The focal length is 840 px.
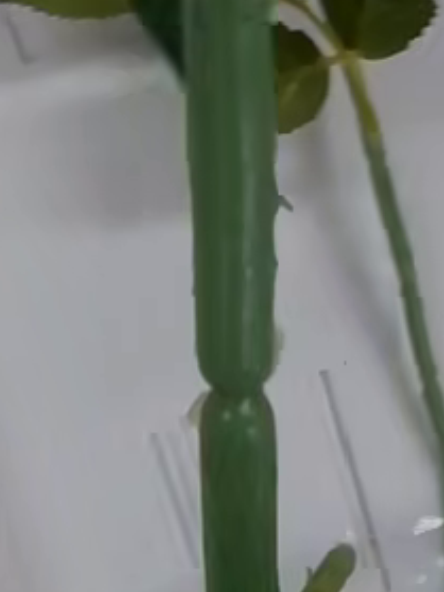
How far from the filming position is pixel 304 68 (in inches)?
7.48

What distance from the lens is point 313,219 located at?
0.752 ft

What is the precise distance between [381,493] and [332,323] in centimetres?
5.3

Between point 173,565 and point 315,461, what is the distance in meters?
0.050

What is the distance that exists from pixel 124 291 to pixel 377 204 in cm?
7.4

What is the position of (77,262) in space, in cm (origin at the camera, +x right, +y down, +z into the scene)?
(-3.8, -0.9, 22.1)

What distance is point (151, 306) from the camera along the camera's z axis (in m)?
0.225

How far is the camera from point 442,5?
228mm

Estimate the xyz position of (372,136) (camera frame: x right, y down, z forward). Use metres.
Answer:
(0.041, -0.044, 0.228)

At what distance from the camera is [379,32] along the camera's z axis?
184 millimetres

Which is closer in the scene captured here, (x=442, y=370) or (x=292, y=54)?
(x=292, y=54)

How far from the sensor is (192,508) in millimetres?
234

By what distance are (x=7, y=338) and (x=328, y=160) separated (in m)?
0.098

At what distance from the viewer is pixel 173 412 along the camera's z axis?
23.0 centimetres

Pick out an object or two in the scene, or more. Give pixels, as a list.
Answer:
- flower stem (232, 467)

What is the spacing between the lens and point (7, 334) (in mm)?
220

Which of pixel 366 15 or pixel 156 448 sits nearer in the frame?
pixel 366 15

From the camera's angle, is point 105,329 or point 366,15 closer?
point 366,15
